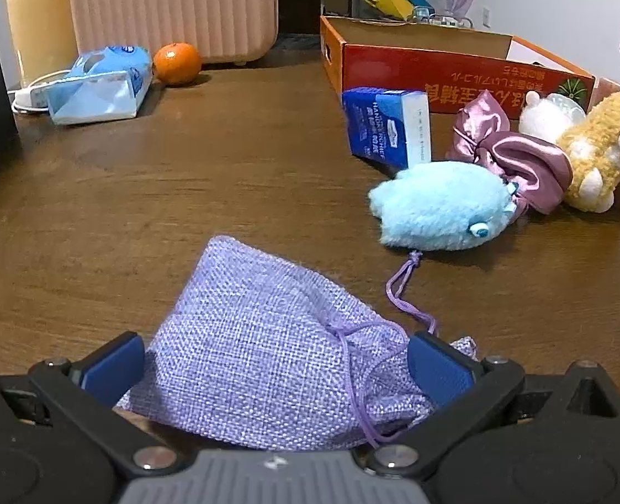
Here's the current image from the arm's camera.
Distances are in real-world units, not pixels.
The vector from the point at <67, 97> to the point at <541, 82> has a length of 532 mm.
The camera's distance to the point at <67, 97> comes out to 366 mm.
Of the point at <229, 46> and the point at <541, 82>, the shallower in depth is the point at <541, 82>.
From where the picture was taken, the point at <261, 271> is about 166 mm away.
